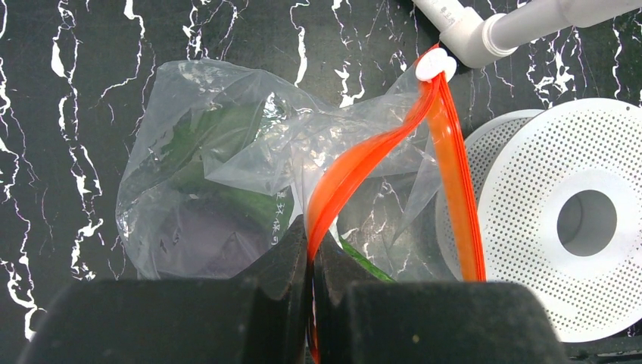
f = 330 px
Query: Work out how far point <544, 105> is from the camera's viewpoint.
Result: 31.8 cm
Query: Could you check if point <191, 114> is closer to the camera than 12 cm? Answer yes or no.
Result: No
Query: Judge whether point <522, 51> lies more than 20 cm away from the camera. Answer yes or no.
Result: Yes
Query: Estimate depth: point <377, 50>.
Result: 29.3 cm
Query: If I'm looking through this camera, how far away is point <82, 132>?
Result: 26.8 cm
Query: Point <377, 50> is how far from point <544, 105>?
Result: 17.7 cm
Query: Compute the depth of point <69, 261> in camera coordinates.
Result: 27.5 cm
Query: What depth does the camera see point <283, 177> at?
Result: 27.7 cm
